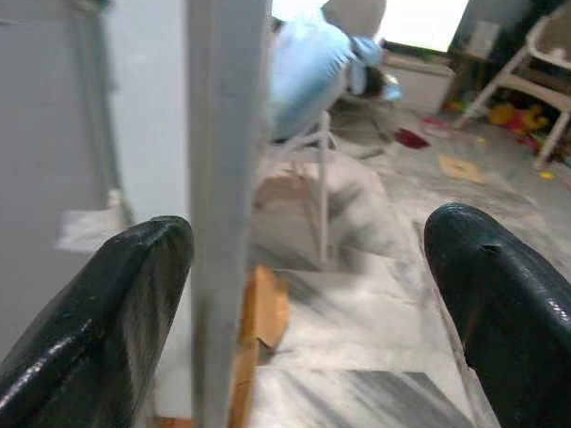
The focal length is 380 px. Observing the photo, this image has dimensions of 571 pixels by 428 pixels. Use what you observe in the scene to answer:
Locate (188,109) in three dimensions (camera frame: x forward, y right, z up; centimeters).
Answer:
(21.2, -5.4, 5.8)

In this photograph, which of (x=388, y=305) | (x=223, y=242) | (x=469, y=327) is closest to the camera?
(x=469, y=327)

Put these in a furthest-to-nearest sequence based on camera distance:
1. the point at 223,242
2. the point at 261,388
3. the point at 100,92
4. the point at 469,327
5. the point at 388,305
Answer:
the point at 388,305 > the point at 261,388 > the point at 223,242 > the point at 100,92 > the point at 469,327

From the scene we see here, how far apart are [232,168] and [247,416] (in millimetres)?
749

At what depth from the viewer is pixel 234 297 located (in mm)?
315

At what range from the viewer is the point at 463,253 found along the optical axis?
8.0 centimetres

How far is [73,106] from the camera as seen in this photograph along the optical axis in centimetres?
19.6

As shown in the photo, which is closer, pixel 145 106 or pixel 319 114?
pixel 145 106

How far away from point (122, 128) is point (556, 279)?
0.22m

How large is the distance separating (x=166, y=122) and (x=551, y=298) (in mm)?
202

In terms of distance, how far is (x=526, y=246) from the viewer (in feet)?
0.25

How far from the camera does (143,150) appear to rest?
22.9 cm

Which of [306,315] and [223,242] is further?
[306,315]

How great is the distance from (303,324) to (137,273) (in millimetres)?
989

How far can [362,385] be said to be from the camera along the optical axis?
3.006 feet

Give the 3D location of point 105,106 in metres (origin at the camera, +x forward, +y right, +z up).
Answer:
(0.207, -0.097, 0.058)

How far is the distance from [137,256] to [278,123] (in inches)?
32.67

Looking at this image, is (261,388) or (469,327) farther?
(261,388)

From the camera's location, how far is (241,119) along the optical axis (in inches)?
8.63

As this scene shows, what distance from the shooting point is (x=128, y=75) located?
0.20 meters

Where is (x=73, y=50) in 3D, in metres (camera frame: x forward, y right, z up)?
(0.180, -0.100, 0.077)

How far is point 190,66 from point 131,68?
1.23 inches

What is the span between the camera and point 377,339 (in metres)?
1.02
